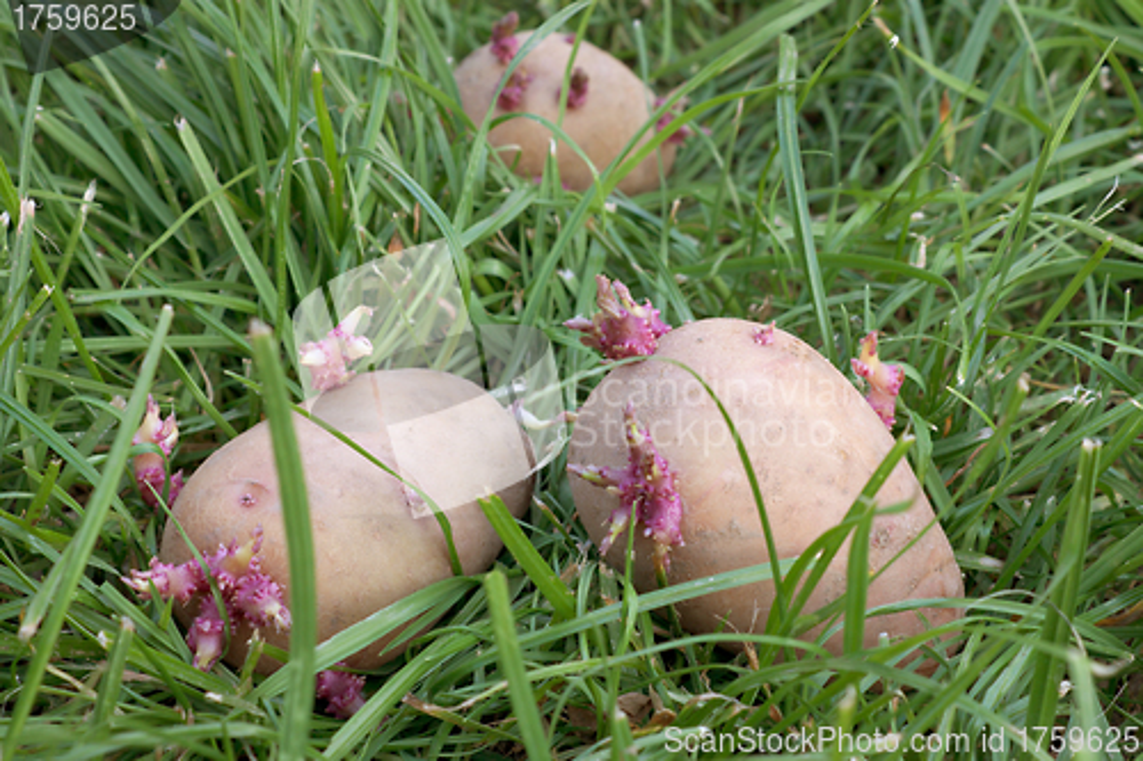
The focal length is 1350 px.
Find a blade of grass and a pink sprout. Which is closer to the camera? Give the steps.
Blade of grass: at (798, 186), depth ≈ 30.3 cm
Pink sprout: at (232, 588), depth ≈ 25.4 cm
Comparison: 25.4 < 30.3
Closer to the camera: pink sprout
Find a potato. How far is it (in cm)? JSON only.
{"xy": [782, 458], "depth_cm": 25.0}
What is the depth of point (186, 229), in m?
0.337
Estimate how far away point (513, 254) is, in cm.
34.9
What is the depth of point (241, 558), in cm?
25.1
